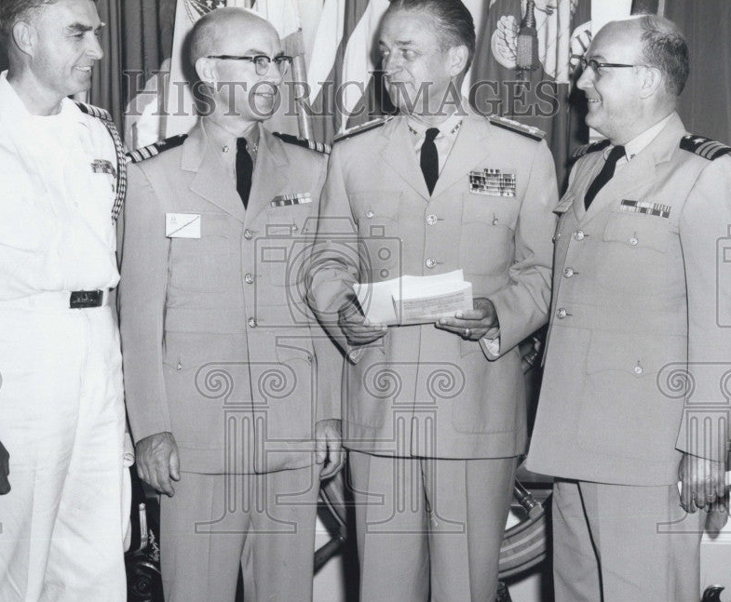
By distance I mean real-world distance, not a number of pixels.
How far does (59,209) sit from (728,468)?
2.01 meters

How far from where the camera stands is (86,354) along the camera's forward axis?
8.90 ft

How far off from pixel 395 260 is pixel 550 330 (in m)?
0.47

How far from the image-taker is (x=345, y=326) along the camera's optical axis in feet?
9.26

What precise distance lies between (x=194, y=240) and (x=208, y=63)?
51 centimetres

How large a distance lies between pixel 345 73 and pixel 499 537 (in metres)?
1.40

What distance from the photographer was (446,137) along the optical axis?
284 cm

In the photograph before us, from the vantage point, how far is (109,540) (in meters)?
2.77

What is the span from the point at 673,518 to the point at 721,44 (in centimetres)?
135

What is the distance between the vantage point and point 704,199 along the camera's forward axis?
2.73 metres

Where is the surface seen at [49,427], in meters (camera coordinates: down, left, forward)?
(0.35, 0.87, 2.73)

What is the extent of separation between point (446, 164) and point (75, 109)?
106 cm

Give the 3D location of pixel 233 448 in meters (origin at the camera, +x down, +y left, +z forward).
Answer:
(0.42, 0.38, 2.84)

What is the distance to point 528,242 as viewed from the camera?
2810 mm

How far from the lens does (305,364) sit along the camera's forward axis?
285cm

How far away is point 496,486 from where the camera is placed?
2.81 meters

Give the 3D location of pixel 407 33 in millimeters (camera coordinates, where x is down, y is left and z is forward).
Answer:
(-754, -118, 2826)

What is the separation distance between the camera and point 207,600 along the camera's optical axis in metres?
2.78
